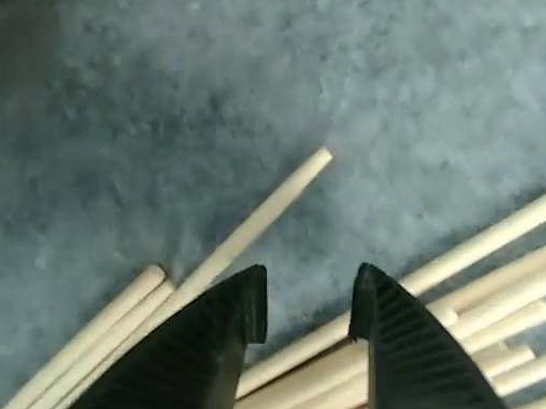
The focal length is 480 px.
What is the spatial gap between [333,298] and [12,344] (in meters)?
0.104

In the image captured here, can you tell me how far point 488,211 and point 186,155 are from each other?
0.271 feet

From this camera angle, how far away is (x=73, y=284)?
0.149 metres

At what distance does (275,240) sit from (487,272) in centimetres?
6.0

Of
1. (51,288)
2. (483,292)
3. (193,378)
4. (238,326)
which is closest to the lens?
(193,378)

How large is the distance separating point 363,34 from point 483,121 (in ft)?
0.122

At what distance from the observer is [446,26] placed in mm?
112

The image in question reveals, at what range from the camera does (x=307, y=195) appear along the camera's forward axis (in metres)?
0.131

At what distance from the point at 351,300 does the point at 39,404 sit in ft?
0.353

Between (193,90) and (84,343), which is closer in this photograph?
(193,90)

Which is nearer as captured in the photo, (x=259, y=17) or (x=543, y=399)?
(x=259, y=17)

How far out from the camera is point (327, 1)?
113mm

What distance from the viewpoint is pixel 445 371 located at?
88 millimetres

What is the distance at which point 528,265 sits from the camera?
0.418 feet

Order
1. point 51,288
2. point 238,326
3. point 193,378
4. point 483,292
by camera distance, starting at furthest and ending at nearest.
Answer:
1. point 51,288
2. point 483,292
3. point 238,326
4. point 193,378

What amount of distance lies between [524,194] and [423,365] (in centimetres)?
6.1

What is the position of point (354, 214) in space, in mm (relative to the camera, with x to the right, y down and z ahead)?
(22, 3, 131)

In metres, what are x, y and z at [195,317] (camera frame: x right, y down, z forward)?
(-0.017, 0.024, 0.106)

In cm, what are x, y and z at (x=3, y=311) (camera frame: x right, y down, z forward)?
(-8.4, 3.3, 15.6)

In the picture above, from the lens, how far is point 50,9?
0.122 meters

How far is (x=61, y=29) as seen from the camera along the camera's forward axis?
0.124 meters

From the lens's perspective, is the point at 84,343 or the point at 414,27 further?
the point at 84,343

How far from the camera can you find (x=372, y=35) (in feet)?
0.377
